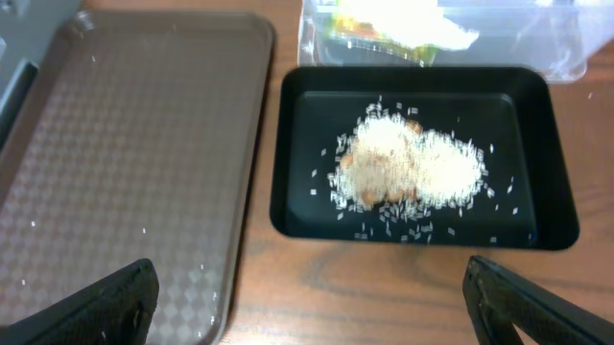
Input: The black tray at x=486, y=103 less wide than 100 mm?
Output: no
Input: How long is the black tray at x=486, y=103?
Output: It comes to about 277 mm.
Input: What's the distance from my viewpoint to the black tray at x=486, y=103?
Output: Approximately 347 mm.
